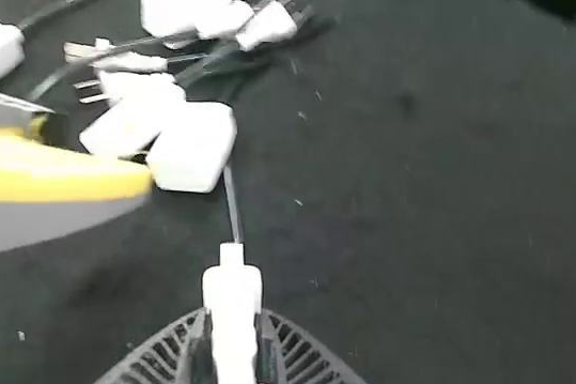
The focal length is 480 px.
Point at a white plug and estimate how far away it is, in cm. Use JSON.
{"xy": [187, 159], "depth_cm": 23.1}
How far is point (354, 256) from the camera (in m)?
0.234
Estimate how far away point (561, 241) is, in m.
0.247
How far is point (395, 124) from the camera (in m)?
0.275
